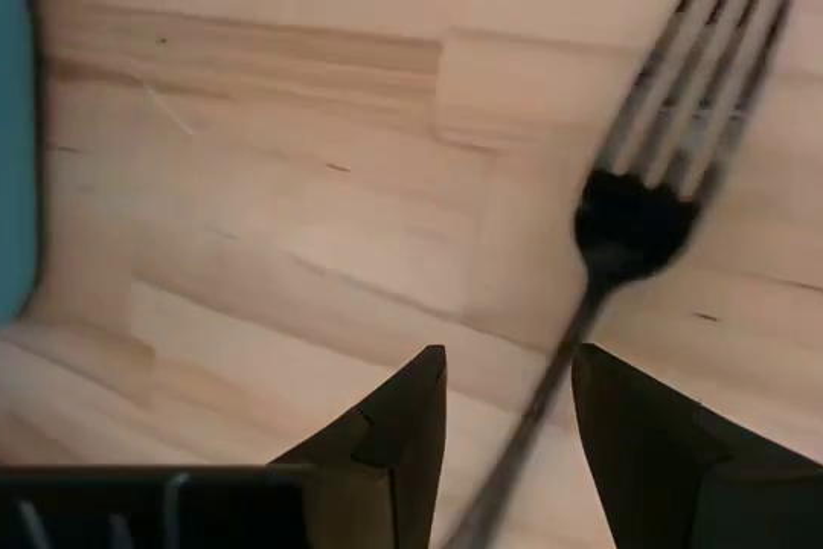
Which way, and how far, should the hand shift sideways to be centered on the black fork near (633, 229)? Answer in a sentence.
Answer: The TCP must translate sideways to align with the black fork near (633, 229), by 0.030 m to the right.
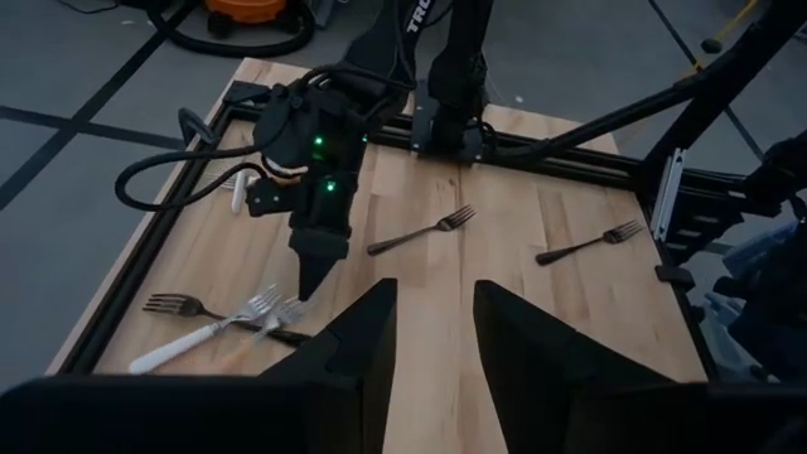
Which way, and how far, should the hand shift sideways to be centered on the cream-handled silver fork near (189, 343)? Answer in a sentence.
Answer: The TCP must translate sideways to align with the cream-handled silver fork near (189, 343), by 0.249 m to the left.
